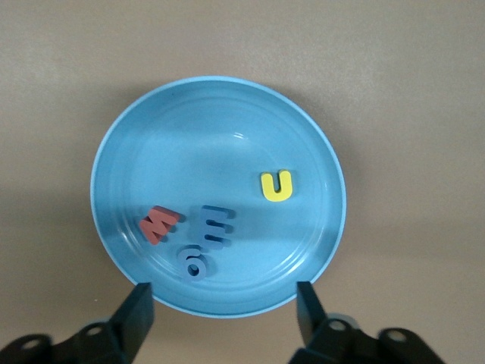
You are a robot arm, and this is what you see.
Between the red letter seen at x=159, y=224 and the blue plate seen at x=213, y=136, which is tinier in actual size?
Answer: The red letter
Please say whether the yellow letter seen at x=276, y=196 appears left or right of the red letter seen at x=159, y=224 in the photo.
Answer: Right
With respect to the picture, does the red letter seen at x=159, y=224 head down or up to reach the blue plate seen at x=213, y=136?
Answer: Up
